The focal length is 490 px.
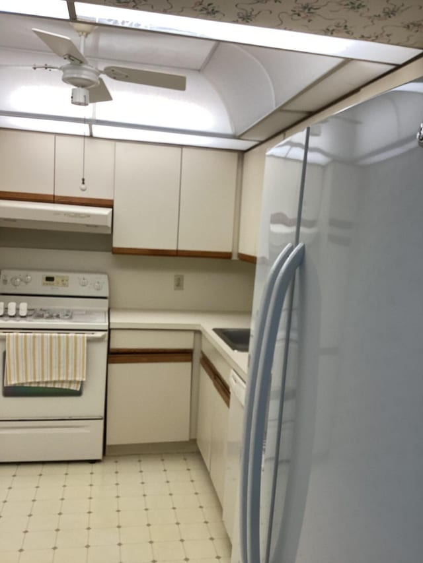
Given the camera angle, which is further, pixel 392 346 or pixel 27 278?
pixel 27 278

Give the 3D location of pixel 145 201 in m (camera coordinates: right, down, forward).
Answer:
(-0.45, -0.54, 3.28)

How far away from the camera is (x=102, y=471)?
3.01 m

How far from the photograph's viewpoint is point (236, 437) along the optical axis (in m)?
2.08

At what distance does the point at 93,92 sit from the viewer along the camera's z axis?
80.1 inches

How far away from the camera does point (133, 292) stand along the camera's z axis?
3611 millimetres

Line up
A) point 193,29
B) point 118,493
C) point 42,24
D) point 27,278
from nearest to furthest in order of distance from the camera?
1. point 193,29
2. point 42,24
3. point 118,493
4. point 27,278

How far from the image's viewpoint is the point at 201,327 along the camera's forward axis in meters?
3.13

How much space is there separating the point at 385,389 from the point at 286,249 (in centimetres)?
40

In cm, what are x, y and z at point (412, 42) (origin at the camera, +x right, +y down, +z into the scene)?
(57, -68, 138)

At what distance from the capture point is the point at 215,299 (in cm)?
375

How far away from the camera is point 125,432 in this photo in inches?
124

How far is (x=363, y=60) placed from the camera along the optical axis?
155cm

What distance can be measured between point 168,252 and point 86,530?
5.72 feet

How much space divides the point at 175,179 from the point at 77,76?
157 cm

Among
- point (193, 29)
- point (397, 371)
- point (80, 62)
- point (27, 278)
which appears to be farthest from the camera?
point (27, 278)

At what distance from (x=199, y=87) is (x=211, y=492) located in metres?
2.34

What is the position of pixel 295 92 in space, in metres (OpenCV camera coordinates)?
(0.35, -0.78, 2.00)

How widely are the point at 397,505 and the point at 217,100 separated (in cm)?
259

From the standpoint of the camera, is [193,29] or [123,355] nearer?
[193,29]

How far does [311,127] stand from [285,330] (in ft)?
1.31

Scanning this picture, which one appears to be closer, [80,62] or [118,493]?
[80,62]

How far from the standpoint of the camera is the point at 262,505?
1045mm
